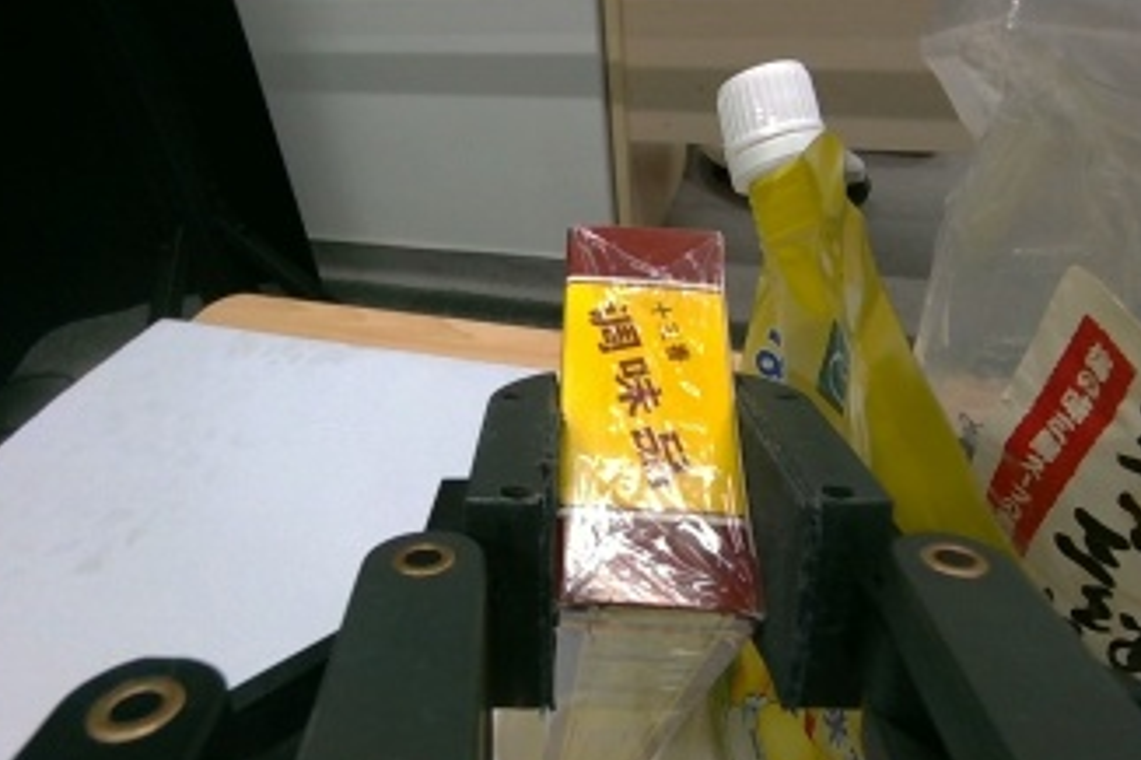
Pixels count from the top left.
width of the white cap near (764, 99) in scene	19 millimeters
measured depth of the white cap near (764, 99)	147 millimeters
